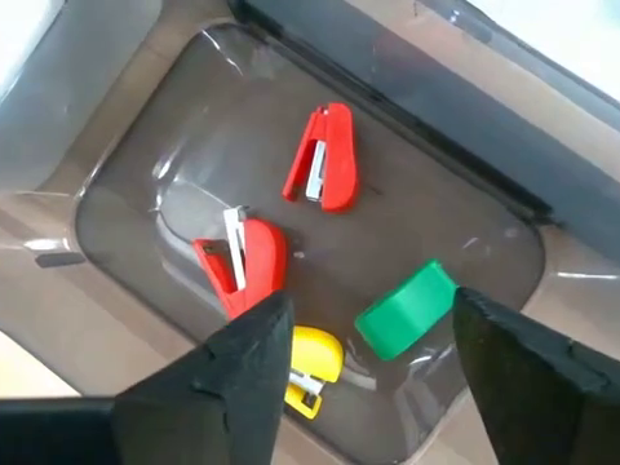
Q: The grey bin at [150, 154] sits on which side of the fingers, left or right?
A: Left.
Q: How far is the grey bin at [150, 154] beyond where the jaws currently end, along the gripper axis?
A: 80 mm.
